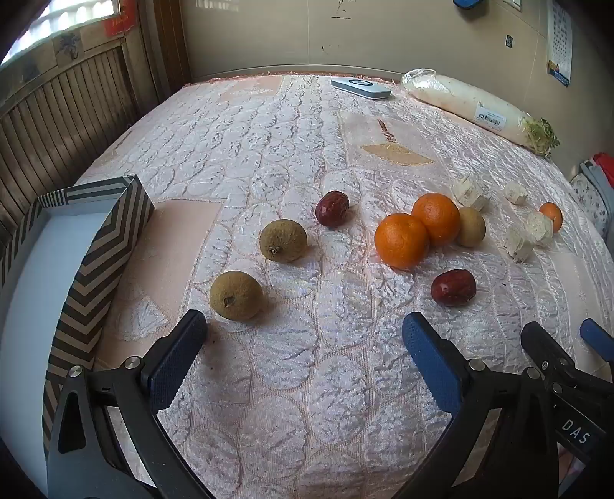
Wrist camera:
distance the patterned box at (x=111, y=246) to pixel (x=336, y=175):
6.8 inches
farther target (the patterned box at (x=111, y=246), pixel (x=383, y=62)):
pixel (x=383, y=62)
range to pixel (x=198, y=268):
5.2 inches
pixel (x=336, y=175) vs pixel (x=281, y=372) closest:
pixel (x=281, y=372)
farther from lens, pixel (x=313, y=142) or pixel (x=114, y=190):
pixel (x=313, y=142)
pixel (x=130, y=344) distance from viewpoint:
4.0 inches
